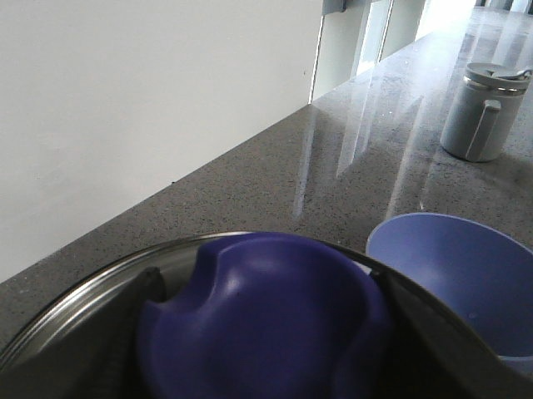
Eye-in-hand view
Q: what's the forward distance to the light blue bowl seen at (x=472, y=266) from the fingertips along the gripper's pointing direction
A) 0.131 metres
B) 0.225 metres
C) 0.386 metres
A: B
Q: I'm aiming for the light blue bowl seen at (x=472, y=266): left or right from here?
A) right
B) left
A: A
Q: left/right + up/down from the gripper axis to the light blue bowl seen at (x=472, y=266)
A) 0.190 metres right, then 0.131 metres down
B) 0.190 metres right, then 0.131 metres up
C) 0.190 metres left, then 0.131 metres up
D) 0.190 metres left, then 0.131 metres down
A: A
